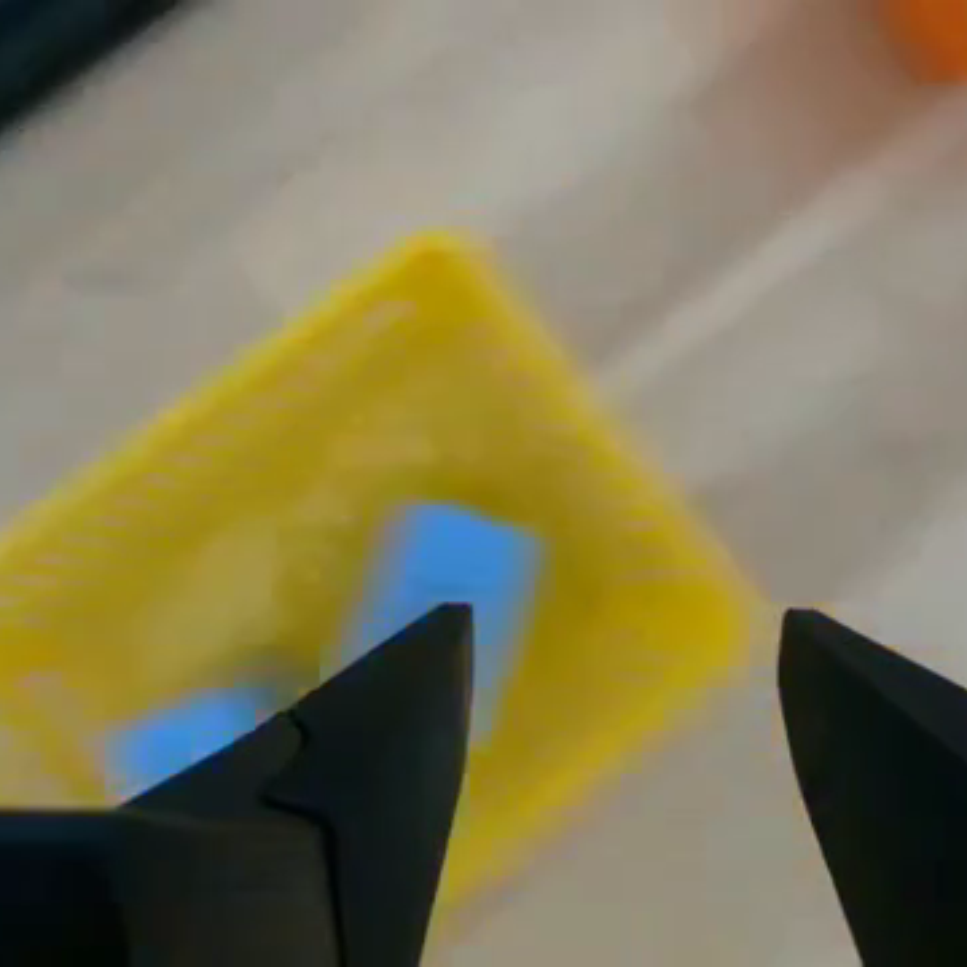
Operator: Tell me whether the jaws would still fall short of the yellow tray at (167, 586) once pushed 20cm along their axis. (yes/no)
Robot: No
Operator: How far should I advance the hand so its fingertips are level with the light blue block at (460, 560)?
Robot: 0.073m
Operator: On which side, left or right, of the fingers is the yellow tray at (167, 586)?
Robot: Left
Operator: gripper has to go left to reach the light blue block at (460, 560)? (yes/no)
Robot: Yes
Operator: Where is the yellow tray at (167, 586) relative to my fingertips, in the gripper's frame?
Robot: Left 0.108m, down 0.044m and forward 0.106m
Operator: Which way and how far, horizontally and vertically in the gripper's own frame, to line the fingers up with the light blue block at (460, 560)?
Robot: Left 0.028m and down 0.022m
